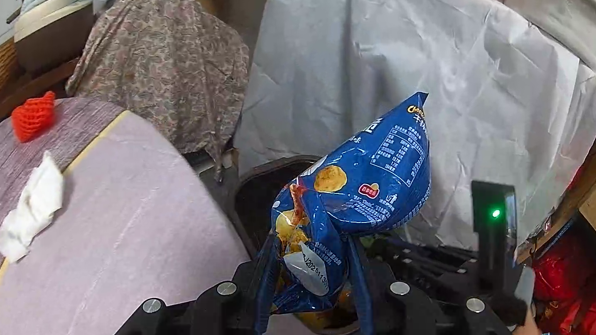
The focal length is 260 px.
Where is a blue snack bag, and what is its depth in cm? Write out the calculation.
Position in the image: (371, 184)
Edges: (311, 167), (381, 231)
Span in the image = √((381 − 311)² + (231 − 167)²) = 95 px
Real span ≈ 4.8 cm
Distance from the camera = focal length × real span / span in the image = 260 × 4.8 / 95 = 13.1 cm
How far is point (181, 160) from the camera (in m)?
0.210
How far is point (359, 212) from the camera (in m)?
0.114
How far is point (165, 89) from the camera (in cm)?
61.9
